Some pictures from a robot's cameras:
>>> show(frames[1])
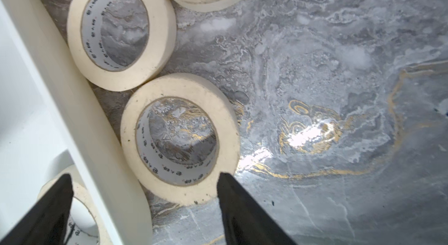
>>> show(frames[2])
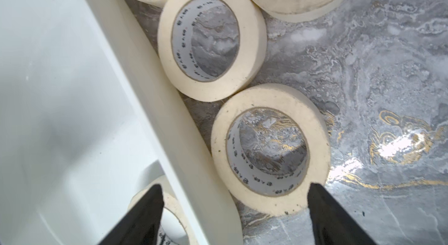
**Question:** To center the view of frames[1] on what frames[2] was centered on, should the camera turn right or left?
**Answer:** left

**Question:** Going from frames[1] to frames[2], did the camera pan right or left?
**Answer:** left

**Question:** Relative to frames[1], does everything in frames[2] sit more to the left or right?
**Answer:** right

